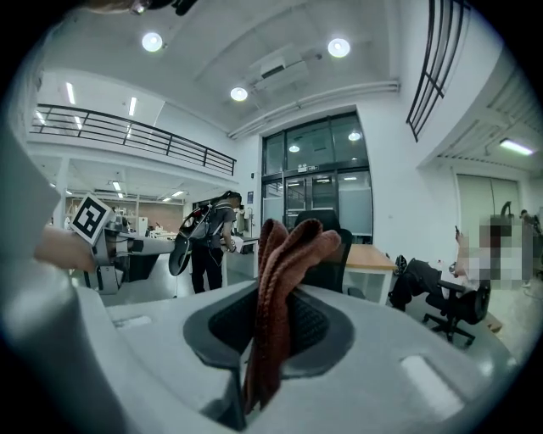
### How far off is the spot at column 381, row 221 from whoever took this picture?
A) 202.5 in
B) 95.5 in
B)

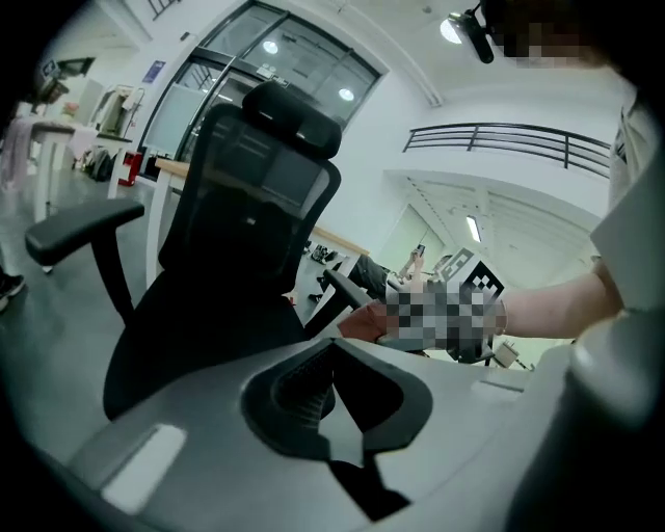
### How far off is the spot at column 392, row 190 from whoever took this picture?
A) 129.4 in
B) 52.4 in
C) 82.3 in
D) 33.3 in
A)

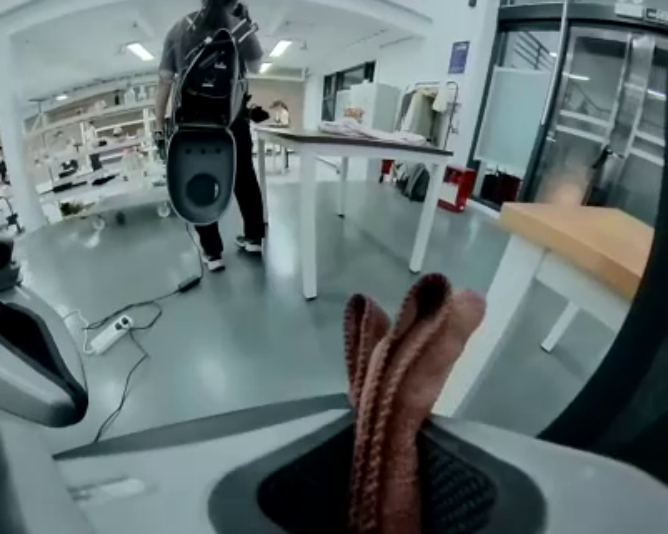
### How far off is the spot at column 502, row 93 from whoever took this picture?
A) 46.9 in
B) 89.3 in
B)

